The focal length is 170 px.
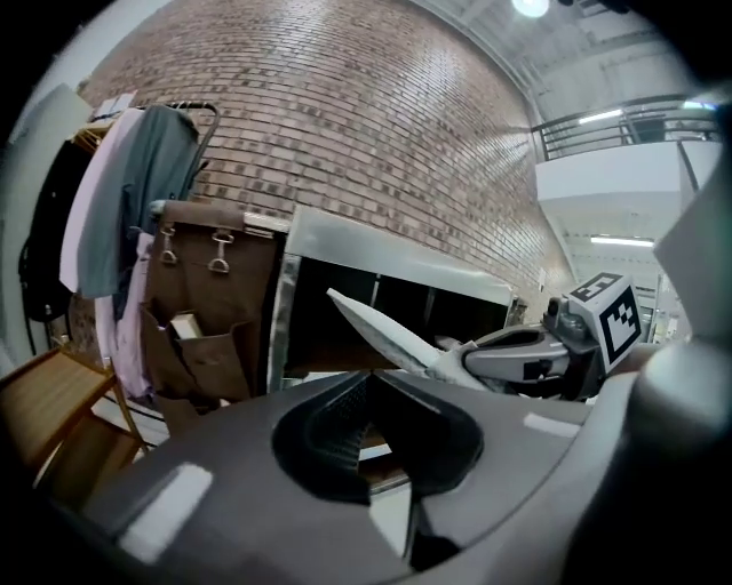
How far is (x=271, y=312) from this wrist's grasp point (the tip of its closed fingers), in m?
0.230

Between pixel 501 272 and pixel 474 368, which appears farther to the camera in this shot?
pixel 501 272

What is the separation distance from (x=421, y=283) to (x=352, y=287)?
0.428 m

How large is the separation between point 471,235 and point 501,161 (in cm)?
102.4

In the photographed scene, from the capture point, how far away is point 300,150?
65.1 cm

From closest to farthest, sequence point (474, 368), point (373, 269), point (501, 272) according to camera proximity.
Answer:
point (474, 368) < point (373, 269) < point (501, 272)

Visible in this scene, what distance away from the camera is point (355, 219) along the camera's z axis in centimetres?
80.1

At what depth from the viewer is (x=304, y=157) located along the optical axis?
0.665 metres

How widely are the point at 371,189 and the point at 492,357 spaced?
88.7cm

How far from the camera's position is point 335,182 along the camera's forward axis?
0.737 metres

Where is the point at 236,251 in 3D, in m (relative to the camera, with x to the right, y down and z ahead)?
(-0.208, -0.061, 0.234)

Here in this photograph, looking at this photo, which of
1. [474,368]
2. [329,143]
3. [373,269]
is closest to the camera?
[474,368]

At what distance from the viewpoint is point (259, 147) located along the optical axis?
1.901ft

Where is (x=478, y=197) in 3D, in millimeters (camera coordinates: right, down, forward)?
(859, -716, 1097)

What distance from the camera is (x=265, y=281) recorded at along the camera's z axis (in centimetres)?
26.4

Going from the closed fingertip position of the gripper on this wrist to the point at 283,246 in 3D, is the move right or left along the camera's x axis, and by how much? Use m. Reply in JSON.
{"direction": "left", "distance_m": 0.145}

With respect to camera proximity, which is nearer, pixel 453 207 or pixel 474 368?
pixel 474 368

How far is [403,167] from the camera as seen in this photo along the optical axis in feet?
2.783

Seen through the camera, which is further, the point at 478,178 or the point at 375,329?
the point at 478,178

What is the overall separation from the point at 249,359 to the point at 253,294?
4.67 inches

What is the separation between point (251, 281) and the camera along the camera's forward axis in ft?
0.833

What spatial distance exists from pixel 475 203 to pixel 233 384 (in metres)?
1.575

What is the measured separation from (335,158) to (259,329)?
2.767ft

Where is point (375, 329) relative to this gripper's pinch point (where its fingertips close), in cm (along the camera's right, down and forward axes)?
(0.1, -1.2, 6.5)

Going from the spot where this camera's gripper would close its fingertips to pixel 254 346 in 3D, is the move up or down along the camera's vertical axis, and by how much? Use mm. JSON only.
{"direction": "down", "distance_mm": 48}

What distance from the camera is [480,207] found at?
1.120m

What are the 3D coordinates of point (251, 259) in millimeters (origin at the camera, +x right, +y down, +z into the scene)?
(-188, -49, 248)
